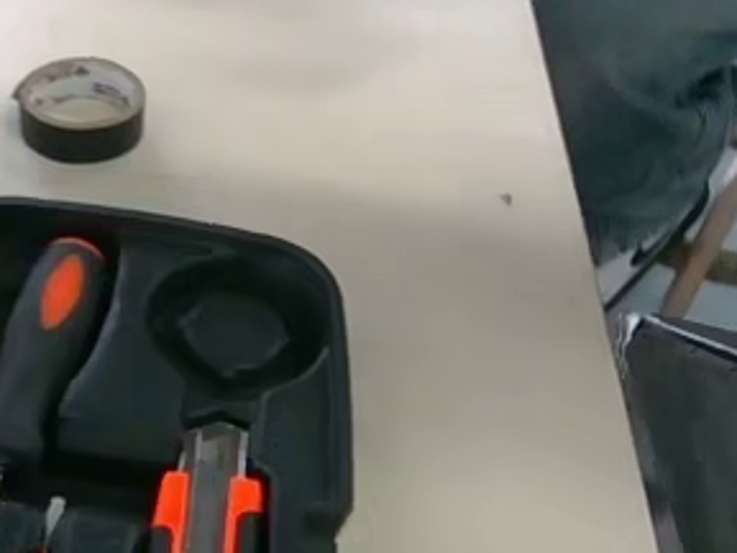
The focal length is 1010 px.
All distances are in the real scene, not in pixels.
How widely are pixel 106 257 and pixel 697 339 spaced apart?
25.4 centimetres

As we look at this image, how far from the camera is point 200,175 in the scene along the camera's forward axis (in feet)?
1.273

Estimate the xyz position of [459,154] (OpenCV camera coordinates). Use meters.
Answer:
(0.036, -0.050, 0.429)

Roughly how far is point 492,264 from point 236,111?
12.2cm

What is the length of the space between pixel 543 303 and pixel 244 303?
11.4 centimetres

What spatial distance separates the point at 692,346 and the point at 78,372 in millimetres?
223

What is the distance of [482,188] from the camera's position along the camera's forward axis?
0.417 m

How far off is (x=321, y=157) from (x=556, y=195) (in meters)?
0.095

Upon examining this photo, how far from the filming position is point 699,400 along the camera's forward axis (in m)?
0.096

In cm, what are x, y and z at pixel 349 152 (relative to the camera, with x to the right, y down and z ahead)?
(-0.9, -5.0, 41.5)

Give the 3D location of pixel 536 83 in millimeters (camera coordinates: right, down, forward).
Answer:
(73, -87, 476)

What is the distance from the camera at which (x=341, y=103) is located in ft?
1.434

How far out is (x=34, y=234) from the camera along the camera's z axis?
32.0cm

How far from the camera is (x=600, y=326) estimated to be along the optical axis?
1.228 feet

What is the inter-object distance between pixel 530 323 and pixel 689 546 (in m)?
0.274

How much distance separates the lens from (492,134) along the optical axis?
1.452 ft

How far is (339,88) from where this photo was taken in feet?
1.457

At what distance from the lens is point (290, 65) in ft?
1.474
